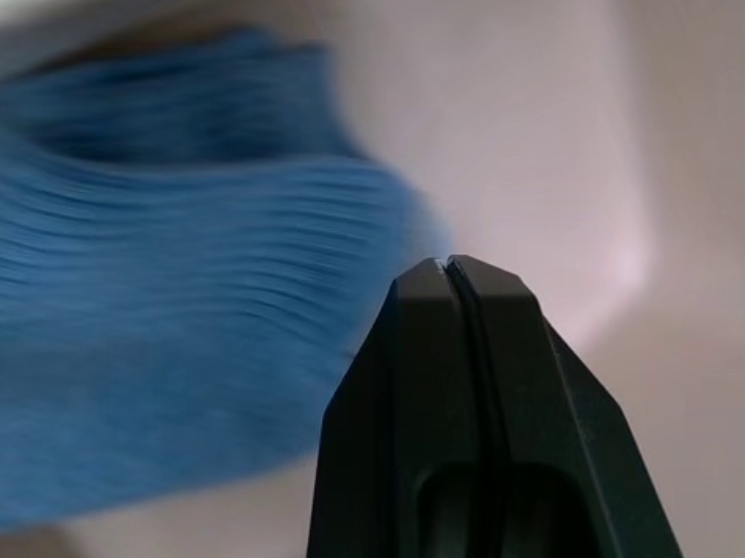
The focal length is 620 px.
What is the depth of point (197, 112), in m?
0.13
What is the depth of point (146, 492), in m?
0.13
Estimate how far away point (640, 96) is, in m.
0.21
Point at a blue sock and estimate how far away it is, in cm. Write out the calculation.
Location: (131, 312)
Endpoints: (103, 61), (198, 486)
Size in pixels = √((198 − 103)² + (486 − 61)²) = 435 px
Real size ≈ 9.3 cm
Depth = focal length × real size / size in pixels = 620 × 9.3 / 435 = 13.3 cm
